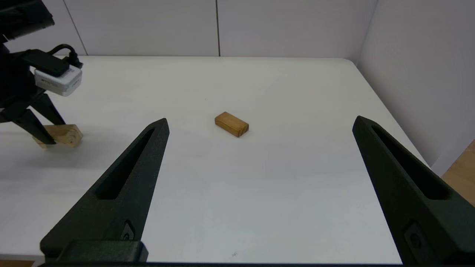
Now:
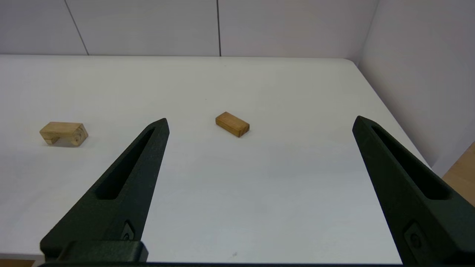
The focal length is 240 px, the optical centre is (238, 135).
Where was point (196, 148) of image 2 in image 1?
[195, 148]
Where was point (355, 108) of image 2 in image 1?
[354, 108]
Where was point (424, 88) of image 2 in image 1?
[424, 88]
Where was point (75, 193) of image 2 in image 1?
[74, 193]
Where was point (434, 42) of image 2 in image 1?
[434, 42]
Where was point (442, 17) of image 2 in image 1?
[441, 18]
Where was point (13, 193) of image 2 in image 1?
[11, 194]
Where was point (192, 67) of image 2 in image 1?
[191, 67]
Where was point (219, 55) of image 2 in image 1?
[219, 55]
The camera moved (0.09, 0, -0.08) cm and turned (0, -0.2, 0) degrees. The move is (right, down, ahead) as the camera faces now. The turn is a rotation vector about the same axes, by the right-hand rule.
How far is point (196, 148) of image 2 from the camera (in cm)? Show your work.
Match in image 1: (195, 148)
Lens distortion: small
Corrected for the turn = (195, 148) rotated by (0, 0.2, 0) degrees = (196, 148)
Disparity in x = 196 − 196 = 0 px, too small to triangulate
Depth by eye ≈ 39.4 cm
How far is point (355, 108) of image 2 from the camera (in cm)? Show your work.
Match in image 1: (354, 108)
Lens distortion: small
Corrected for the turn = (354, 108) rotated by (0, 0.2, 0) degrees = (355, 108)
Disparity in x = 355 − 355 = 0 px, too small to triangulate
Depth by eye ≈ 48.2 cm
